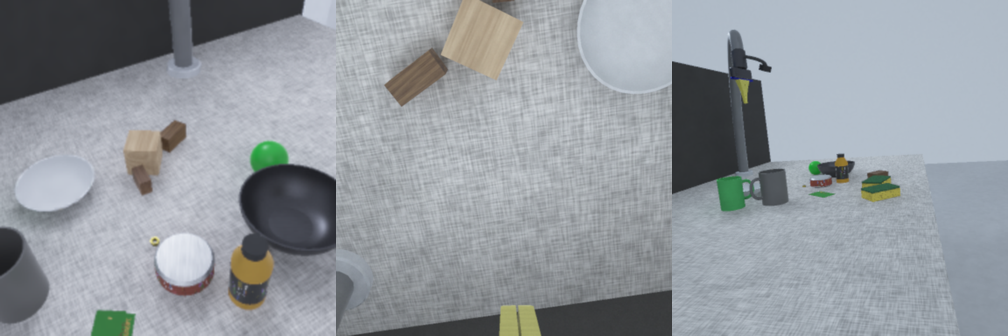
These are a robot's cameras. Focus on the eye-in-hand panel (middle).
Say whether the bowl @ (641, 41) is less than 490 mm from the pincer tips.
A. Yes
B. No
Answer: A. Yes
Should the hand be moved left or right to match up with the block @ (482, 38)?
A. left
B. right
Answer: A. left
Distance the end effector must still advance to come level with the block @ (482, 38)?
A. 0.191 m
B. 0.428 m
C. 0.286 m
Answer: C. 0.286 m
